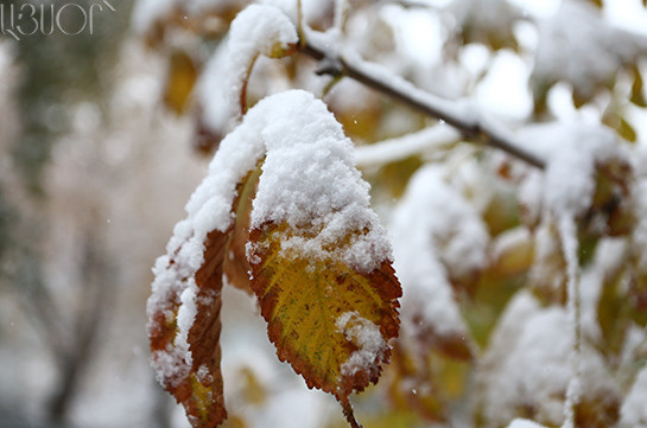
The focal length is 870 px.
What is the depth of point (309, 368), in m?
0.20
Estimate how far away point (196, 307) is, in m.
0.21
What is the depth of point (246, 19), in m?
0.26
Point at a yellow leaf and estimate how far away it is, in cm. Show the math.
Location: (324, 313)
Edge pixels: (258, 228), (376, 379)
Apparent size = √((376 - 258)² + (379 - 228)²) = 192 px
Physical size ≈ 4.5 cm
Depth = focal length × physical size / apparent size = 870 × 4.5 / 192 = 20.4 cm
